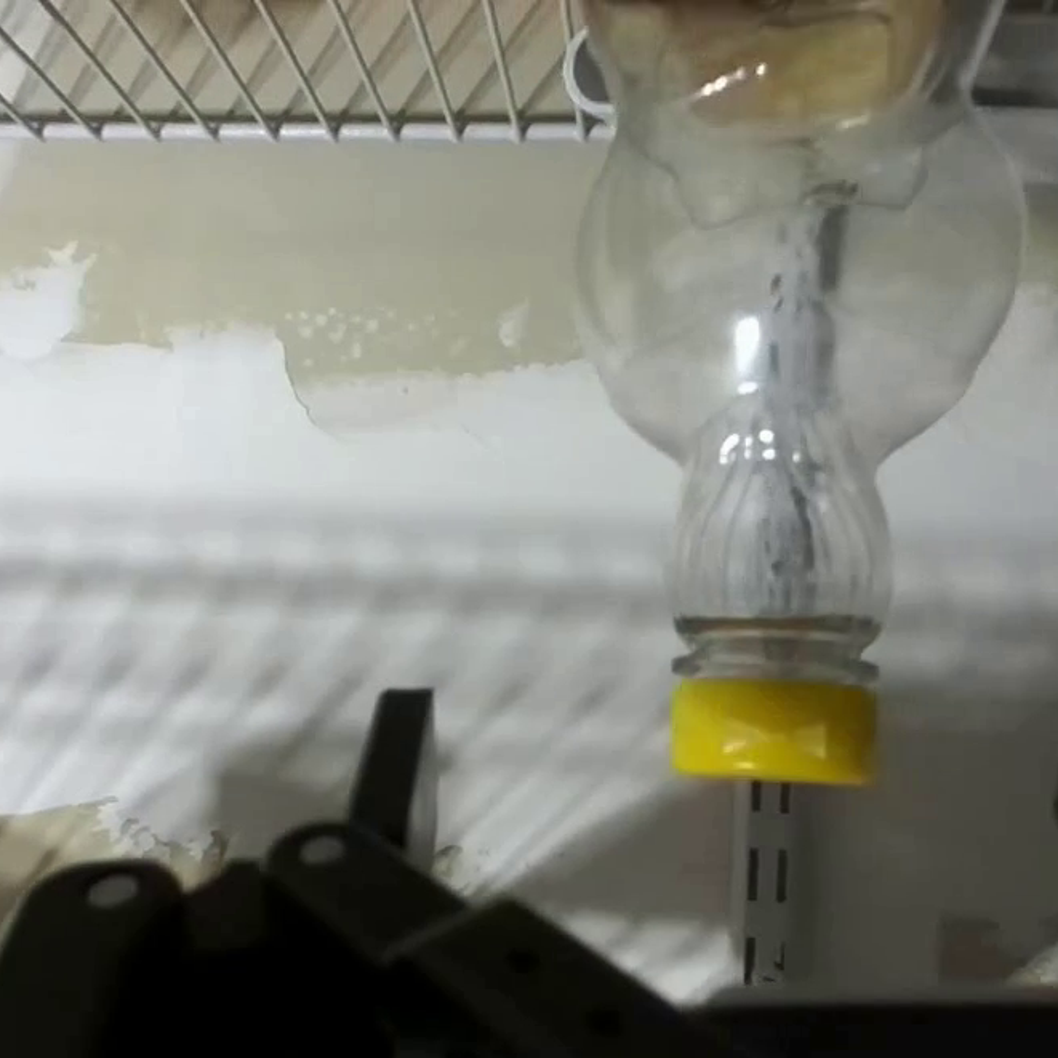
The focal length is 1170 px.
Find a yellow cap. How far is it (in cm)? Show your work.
Pixel: (759, 730)
Edges: (770, 779), (775, 680)
Apparent size = √((775 - 770)² + (779 - 680)²) = 99 px
Actual size ≈ 1.8 cm
Distance from the camera = focal length · actual size / apparent size = 1170 · 1.8 / 99 = 21.3 cm
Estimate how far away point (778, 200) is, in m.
0.228
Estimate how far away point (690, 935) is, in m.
0.433
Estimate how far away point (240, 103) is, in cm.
50.9
